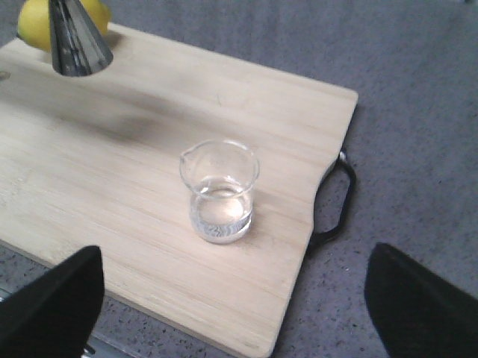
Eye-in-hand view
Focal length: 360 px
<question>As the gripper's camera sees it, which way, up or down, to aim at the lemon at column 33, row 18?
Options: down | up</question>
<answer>up</answer>
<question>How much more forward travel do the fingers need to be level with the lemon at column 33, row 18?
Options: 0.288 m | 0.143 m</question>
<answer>0.288 m</answer>
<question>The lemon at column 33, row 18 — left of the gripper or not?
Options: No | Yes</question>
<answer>Yes</answer>
